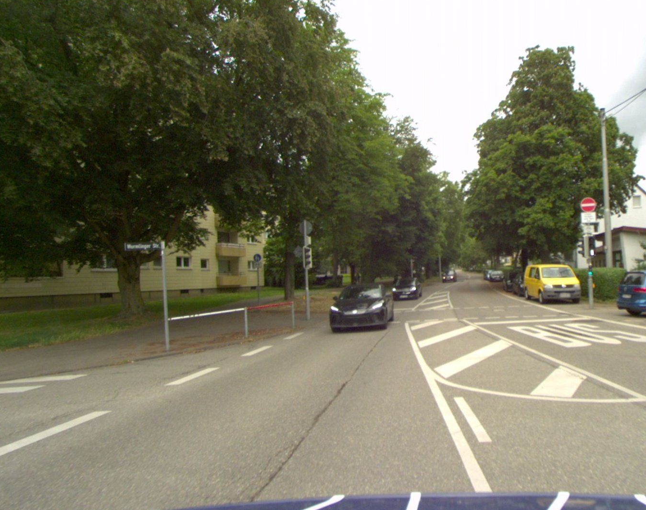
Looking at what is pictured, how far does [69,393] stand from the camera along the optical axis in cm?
901

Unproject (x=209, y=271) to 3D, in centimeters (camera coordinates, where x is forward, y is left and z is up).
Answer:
(4098, 916, -149)

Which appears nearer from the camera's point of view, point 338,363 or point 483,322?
point 338,363

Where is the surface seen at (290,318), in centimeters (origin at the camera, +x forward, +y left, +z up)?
(2062, 122, -293)

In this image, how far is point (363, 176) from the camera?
81.0ft

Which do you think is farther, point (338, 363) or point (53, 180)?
point (53, 180)

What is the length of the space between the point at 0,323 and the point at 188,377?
1831cm

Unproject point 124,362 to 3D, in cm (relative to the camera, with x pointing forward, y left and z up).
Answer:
(1242, 483, -277)

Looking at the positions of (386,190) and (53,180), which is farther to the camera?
(386,190)

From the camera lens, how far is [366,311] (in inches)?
534

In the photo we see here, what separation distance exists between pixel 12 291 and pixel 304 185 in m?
16.4

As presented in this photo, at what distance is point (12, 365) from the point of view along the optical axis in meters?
13.1

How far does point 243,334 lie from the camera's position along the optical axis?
16382mm

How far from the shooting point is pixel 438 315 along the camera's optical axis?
1841 centimetres

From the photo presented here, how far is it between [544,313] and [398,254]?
24541 mm

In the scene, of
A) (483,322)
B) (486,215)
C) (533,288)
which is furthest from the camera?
(486,215)

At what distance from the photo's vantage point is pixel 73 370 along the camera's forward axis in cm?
1187

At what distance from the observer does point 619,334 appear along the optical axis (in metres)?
10.1

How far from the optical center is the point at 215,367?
33.8ft

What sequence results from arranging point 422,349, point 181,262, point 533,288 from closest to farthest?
1. point 422,349
2. point 533,288
3. point 181,262

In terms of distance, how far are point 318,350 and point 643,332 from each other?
28.3 ft

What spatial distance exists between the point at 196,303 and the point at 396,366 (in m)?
23.9

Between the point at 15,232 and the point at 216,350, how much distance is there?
13.7m
